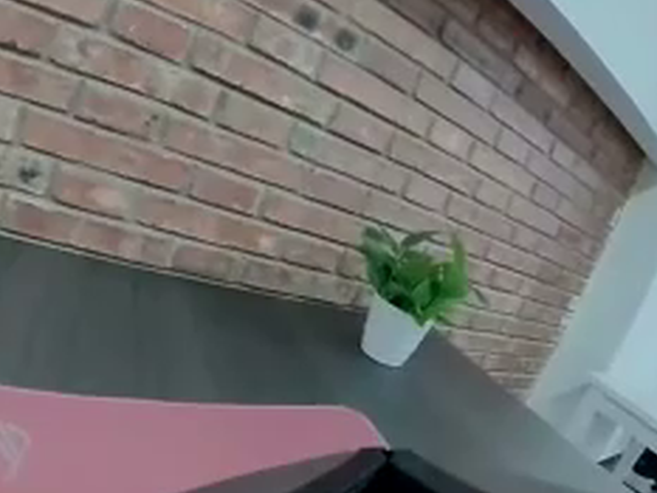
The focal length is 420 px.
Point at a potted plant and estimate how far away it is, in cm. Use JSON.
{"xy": [418, 285], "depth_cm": 65.2}
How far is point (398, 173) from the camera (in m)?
0.776
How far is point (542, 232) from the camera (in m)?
1.070
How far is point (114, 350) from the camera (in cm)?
38.6
